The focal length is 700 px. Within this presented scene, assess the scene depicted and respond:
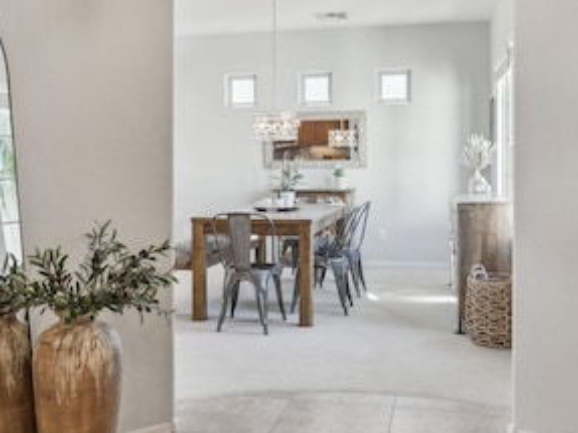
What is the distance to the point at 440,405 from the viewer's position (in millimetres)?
3342

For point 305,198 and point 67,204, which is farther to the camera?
point 305,198

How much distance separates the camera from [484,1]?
675cm

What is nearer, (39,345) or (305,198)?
(39,345)

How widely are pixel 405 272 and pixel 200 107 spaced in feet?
10.7

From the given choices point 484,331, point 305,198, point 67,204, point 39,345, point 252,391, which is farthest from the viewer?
point 305,198

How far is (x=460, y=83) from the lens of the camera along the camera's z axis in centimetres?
788

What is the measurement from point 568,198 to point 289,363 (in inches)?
78.5

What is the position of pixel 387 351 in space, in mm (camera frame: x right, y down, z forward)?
(605, 820, 4358)

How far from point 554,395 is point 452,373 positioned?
1.10m

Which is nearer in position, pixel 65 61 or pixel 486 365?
pixel 65 61

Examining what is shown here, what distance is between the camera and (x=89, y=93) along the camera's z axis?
2.68 meters

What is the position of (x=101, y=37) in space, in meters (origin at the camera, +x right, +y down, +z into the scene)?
(-0.74, -0.71, 2.70)

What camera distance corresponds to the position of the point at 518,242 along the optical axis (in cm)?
286

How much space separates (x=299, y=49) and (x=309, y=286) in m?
4.01

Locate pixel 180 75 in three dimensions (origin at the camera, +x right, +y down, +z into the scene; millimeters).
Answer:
(-1367, -1778, 8649)

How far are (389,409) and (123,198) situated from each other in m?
1.55

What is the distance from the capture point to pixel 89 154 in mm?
2699

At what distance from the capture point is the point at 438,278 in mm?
7257

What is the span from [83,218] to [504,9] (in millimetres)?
4925

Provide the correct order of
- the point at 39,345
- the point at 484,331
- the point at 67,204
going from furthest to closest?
1. the point at 484,331
2. the point at 67,204
3. the point at 39,345

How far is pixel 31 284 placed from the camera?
228cm

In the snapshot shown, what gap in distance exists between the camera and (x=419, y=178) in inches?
319
